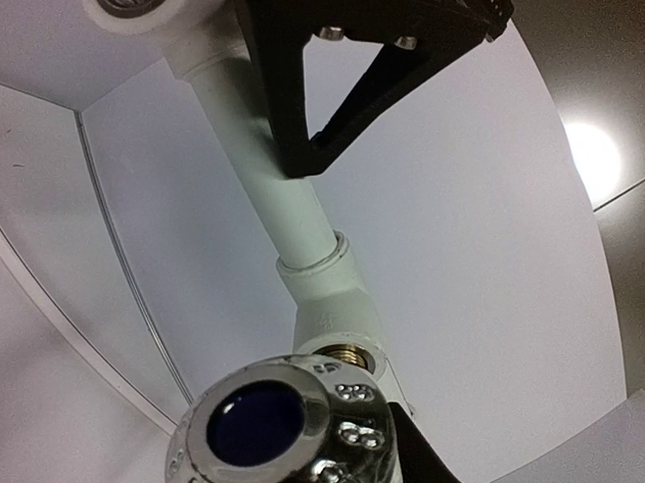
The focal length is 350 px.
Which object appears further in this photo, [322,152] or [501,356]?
[501,356]

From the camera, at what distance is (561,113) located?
60.6cm

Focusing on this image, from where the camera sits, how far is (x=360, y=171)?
0.609m

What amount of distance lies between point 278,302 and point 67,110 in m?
0.581

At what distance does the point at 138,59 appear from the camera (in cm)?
56.4

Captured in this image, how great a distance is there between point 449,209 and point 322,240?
0.522 meters

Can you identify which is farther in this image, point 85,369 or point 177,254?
point 177,254

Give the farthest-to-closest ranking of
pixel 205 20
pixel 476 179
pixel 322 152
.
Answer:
1. pixel 476 179
2. pixel 322 152
3. pixel 205 20

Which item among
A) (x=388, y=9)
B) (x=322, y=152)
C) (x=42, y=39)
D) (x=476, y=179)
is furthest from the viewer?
(x=476, y=179)

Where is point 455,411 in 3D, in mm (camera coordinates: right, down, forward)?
(277, 351, 638)

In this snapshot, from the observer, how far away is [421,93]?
1.945 feet

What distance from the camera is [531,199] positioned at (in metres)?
0.601

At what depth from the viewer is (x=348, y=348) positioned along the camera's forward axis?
0.416 ft

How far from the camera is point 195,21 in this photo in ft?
0.304

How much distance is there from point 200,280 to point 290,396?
0.607m

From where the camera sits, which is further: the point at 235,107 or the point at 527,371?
the point at 527,371

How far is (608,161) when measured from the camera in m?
0.611

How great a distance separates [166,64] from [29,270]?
0.473m

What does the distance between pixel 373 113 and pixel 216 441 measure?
107 mm

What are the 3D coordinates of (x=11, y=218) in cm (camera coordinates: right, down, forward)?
(-42.9, -3.3, 35.4)

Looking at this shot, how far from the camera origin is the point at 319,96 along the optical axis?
1.967ft

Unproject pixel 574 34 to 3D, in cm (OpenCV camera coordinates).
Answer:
(61.5, -50.1, 59.7)

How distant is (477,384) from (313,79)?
2.221 feet
